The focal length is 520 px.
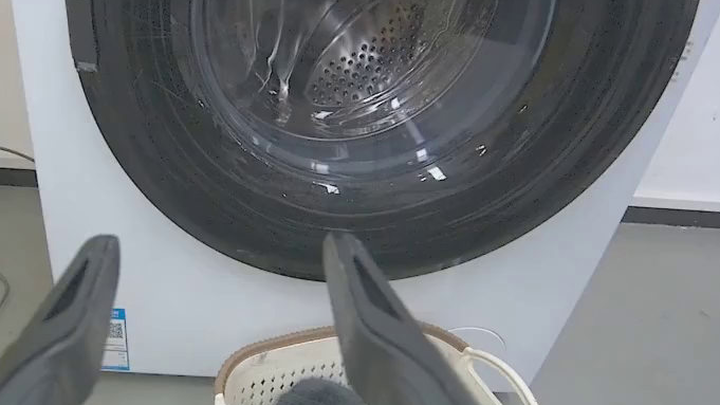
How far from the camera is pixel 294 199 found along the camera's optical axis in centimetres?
51.1

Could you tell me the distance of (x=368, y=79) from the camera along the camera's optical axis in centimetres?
53.2

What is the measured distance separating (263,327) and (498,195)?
0.299 meters

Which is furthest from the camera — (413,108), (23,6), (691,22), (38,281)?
(38,281)

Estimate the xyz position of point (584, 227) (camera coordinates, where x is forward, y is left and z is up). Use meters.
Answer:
(0.614, -0.231, -0.028)

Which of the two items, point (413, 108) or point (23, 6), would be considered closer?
point (23, 6)

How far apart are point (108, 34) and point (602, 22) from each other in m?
0.399

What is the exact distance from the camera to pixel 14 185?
3.303ft

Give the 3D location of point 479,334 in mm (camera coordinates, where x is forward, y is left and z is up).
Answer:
(676, -140, -162)

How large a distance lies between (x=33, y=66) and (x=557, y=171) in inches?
19.06

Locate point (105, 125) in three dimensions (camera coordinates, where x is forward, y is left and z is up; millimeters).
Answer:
(424, 223, 69)

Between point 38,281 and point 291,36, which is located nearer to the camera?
point 291,36

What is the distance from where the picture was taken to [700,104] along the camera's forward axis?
118.7 centimetres

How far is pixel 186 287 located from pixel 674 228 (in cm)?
116.0

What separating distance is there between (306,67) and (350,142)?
0.296 feet

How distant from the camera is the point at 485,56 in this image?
1.723 feet

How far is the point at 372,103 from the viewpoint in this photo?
54.1 cm

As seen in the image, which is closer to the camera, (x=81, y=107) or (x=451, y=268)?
(x=81, y=107)

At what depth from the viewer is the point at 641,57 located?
18.89 inches

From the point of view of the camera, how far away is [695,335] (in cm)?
98.5

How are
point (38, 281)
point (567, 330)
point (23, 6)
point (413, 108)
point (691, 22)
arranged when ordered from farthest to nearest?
point (567, 330) → point (38, 281) → point (413, 108) → point (691, 22) → point (23, 6)

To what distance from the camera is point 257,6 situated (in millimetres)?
475

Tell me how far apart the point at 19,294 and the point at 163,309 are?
0.357 meters
